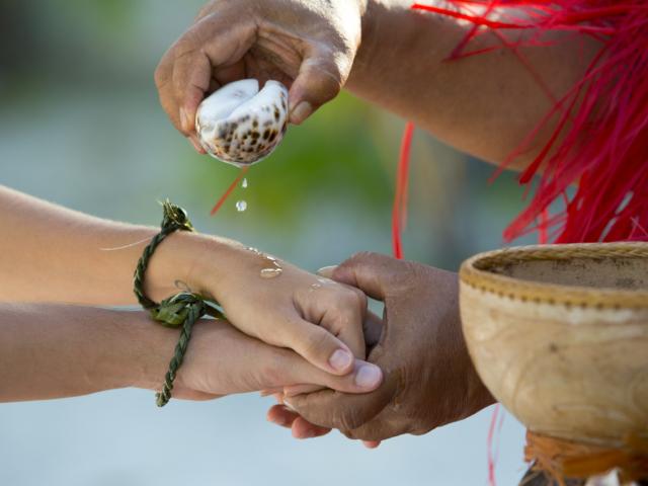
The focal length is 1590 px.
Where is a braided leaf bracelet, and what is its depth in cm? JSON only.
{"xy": [175, 304], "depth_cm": 109.0}
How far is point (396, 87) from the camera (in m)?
1.36
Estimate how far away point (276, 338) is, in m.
1.06
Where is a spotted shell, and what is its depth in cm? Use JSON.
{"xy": [243, 122], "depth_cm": 100.8}
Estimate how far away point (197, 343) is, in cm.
107.7
